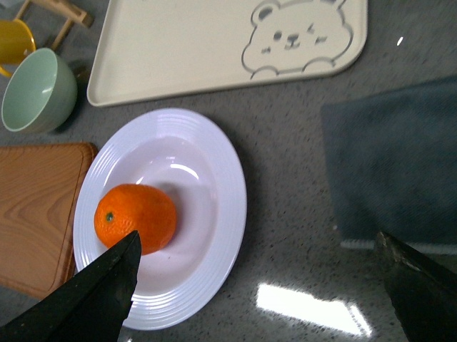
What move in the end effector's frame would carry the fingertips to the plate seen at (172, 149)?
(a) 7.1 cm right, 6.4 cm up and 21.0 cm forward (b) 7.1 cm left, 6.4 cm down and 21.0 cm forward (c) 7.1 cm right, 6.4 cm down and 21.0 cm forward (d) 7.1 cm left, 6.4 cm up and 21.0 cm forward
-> (b) 7.1 cm left, 6.4 cm down and 21.0 cm forward
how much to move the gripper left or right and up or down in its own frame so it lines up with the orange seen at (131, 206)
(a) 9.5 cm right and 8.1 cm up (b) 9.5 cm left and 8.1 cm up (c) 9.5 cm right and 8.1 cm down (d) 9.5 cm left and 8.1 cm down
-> (d) 9.5 cm left and 8.1 cm down
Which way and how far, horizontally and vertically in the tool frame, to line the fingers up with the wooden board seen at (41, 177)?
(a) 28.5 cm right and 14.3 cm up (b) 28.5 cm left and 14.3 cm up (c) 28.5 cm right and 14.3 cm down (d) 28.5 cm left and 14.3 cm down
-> (d) 28.5 cm left and 14.3 cm down
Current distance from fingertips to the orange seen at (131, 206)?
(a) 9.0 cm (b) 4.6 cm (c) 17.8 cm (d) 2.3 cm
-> (c) 17.8 cm
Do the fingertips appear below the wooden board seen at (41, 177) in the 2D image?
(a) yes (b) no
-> (a) yes
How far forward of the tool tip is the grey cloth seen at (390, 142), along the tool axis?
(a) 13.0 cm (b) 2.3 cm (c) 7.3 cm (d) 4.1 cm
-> (a) 13.0 cm
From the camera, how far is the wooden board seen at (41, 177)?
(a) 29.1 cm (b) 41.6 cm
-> (b) 41.6 cm
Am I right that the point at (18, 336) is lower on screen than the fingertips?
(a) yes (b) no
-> (a) yes
